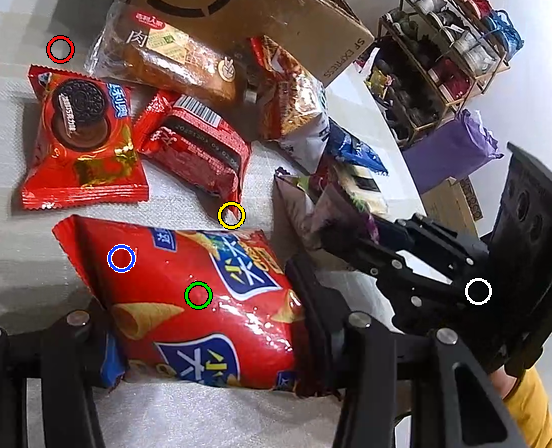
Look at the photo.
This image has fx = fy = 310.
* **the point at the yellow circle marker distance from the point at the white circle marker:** 6 inches.
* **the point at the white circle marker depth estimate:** 6 inches.
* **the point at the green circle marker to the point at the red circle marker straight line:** 7 inches.
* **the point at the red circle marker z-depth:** 6 inches.
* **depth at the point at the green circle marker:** 3 inches.
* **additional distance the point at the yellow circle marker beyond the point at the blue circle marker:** 4 inches.
